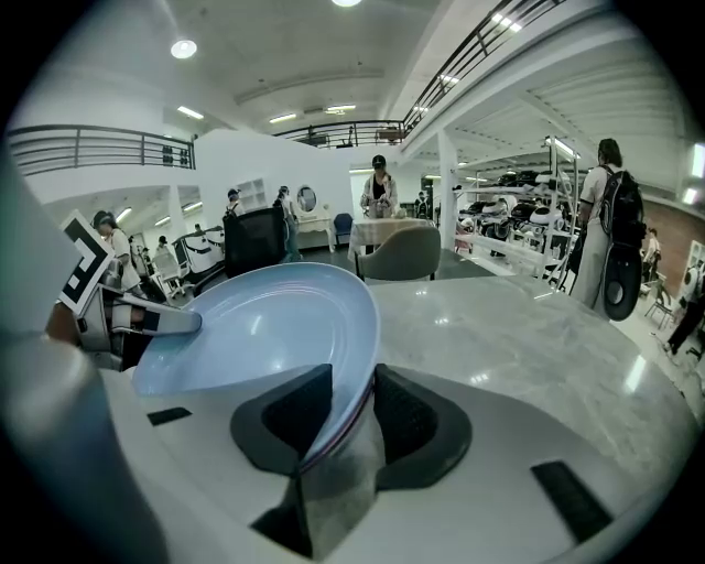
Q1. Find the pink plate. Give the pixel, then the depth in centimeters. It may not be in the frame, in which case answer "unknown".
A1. unknown

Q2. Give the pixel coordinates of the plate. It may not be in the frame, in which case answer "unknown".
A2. (264, 325)

